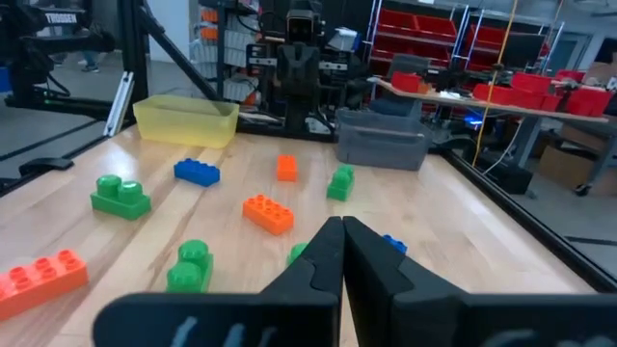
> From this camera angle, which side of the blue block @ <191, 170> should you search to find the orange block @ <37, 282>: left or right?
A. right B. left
B
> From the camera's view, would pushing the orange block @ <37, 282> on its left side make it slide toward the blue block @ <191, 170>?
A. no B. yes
B
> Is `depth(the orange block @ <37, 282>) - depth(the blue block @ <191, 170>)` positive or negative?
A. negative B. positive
A
